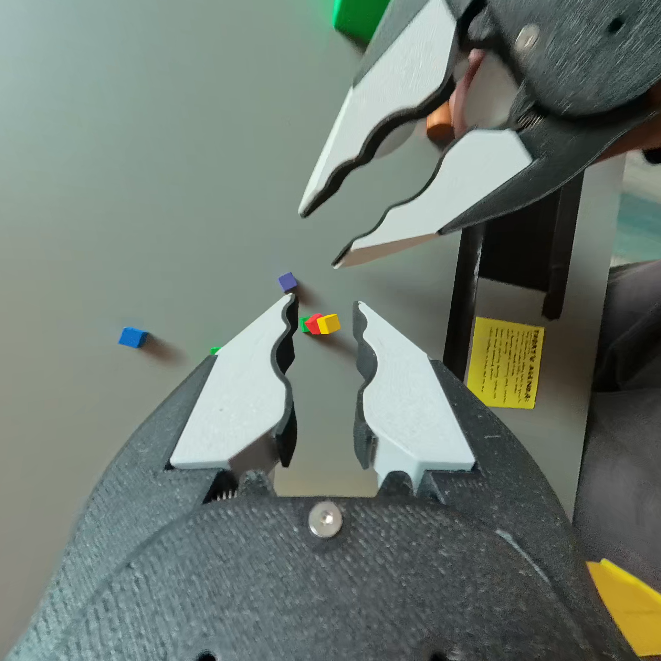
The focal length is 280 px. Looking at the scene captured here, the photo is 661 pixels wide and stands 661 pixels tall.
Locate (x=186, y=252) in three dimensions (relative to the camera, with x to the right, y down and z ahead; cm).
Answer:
(-9.3, -5.1, 18.0)

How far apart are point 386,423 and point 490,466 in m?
0.024

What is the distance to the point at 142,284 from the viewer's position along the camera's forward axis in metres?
0.174

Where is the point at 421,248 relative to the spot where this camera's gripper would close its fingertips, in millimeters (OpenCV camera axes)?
(74, -53, 73)

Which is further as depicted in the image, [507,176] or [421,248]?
[421,248]

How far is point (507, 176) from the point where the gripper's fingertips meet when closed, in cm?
9.5

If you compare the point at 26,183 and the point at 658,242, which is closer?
the point at 26,183

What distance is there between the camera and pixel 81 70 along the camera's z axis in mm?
160

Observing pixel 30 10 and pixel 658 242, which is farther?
pixel 658 242

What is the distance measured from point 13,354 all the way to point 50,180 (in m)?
0.101

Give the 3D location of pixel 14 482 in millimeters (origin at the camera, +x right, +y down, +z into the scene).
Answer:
(-182, 88, 160)

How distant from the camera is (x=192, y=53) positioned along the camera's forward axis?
17.5cm

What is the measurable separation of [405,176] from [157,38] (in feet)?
0.595

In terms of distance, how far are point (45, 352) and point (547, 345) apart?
38.7 cm

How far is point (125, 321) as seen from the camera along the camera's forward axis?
6.78 inches

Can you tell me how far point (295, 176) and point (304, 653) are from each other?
0.221 m

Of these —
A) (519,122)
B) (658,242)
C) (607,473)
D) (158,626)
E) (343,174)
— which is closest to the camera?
(158,626)

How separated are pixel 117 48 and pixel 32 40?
0.040m

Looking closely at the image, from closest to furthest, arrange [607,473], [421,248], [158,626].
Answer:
[158,626] < [421,248] < [607,473]

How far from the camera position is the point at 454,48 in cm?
10.4

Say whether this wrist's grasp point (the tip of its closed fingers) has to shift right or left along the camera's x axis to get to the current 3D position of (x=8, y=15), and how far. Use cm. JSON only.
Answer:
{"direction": "left", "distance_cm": 17.4}

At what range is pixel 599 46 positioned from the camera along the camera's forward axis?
0.087 metres

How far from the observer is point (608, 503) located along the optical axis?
0.260m

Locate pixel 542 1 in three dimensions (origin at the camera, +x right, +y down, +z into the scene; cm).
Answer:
(6.8, -10.5, 8.9)

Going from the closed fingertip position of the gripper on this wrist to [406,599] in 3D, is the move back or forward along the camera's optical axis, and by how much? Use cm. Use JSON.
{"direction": "back", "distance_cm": 11.1}

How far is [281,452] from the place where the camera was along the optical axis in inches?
2.89

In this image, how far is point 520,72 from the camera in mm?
101
